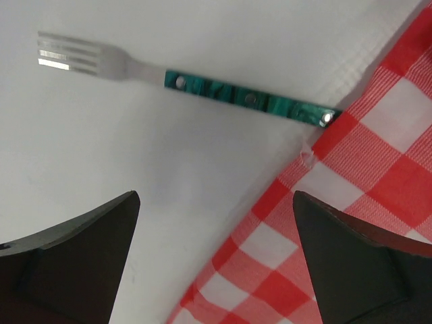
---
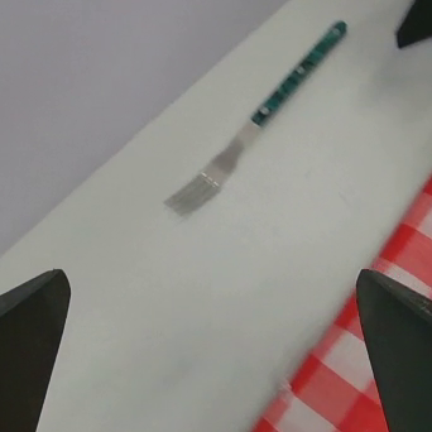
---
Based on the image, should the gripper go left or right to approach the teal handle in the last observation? Right
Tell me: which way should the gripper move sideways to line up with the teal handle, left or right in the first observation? Right
